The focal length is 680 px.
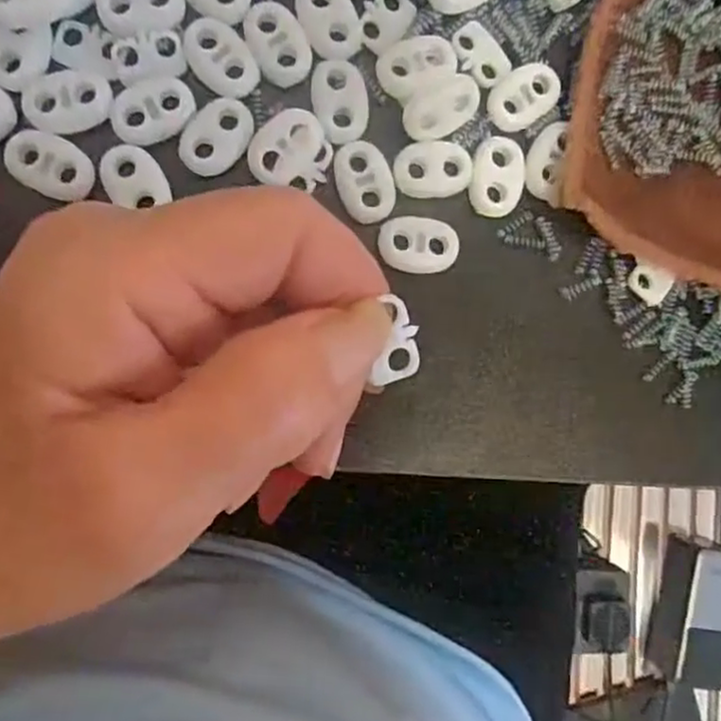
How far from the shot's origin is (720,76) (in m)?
0.202

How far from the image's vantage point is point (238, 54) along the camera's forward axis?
0.597 ft

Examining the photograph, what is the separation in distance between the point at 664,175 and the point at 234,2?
13.2 cm

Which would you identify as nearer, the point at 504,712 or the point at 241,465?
the point at 241,465

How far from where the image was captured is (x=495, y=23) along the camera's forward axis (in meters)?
0.195

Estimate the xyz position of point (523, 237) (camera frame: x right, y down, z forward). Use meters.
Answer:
(0.048, -0.036, 0.198)

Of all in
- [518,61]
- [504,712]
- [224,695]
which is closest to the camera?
[518,61]

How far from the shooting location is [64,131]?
0.175 meters

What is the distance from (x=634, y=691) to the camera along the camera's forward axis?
2.206ft

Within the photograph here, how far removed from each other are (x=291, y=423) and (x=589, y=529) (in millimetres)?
617

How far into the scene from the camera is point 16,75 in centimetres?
17.4

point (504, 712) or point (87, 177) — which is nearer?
point (87, 177)

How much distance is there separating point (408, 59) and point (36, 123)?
3.92 inches

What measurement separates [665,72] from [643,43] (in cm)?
1.1

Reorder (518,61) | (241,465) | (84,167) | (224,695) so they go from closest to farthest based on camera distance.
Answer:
(241,465)
(84,167)
(518,61)
(224,695)

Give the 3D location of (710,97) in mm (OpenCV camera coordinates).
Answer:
(104, -78, 201)

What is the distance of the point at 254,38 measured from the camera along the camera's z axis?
182 millimetres

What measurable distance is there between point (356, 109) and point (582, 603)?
547 mm

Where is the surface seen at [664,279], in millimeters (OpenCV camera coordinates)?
(90, -24, 200)

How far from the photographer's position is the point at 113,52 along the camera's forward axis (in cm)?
17.9

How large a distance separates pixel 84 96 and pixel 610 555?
0.647m

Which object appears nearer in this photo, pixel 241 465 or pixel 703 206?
pixel 241 465

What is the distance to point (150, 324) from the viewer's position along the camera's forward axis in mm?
114
